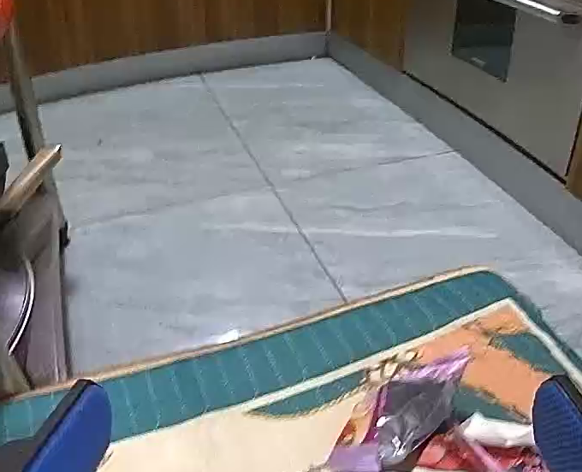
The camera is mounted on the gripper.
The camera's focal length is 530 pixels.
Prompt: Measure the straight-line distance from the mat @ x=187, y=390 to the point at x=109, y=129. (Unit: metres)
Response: 1.081 metres

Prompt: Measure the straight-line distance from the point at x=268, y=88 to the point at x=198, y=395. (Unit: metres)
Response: 1.252 metres

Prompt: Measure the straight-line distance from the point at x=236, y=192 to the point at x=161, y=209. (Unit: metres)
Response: 0.152 metres

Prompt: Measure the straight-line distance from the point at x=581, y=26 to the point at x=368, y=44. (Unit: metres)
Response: 0.792 metres

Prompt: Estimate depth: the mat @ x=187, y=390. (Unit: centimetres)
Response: 36.5 centimetres

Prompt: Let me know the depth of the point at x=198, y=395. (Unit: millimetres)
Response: 363 millimetres

